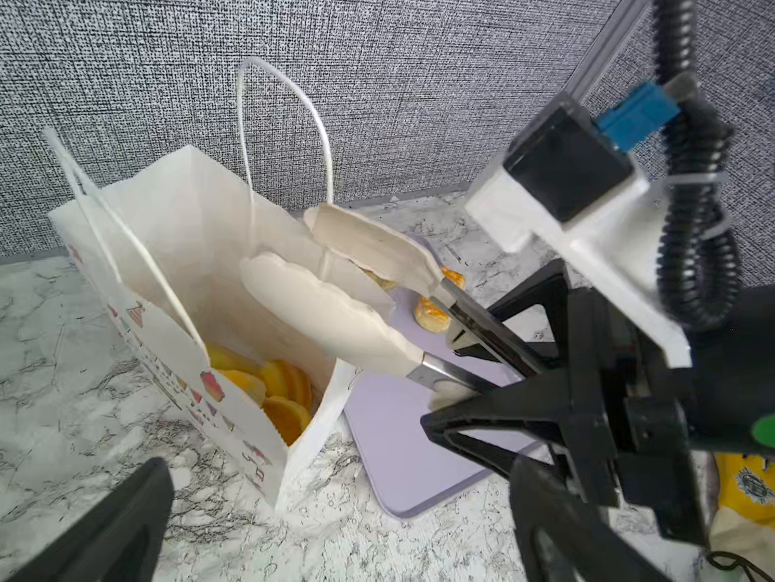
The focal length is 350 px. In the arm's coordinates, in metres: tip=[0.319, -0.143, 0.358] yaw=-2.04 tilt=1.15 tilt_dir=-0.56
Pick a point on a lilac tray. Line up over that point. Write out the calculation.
Lilac tray: at (417, 474)
Where the gripper would land: (270, 551)
Error right in the picture ≈ 0.172 m
Error up in the picture ≈ 0.072 m
Picture right, in the arm's axes = (cos(yaw), sin(yaw)) = (cos(-2.04), sin(-2.04)) = (-0.452, -0.892)
Picture up, in the arm's axes = (-sin(yaw), cos(yaw)) = (0.892, -0.452)
Move = error right × picture right + error up × picture up = 0.172 × (-0.452, -0.892) + 0.072 × (0.892, -0.452) = (-0.014, -0.186) m
Goal = tip + move = (0.319, -0.143) + (-0.014, -0.186) = (0.305, -0.329) m
Length of the move = √((-0.014)² + (-0.186)²) = 0.187 m
Lined up to begin with (within 0.02 m)? 0.187 ≥ 0.02, so no
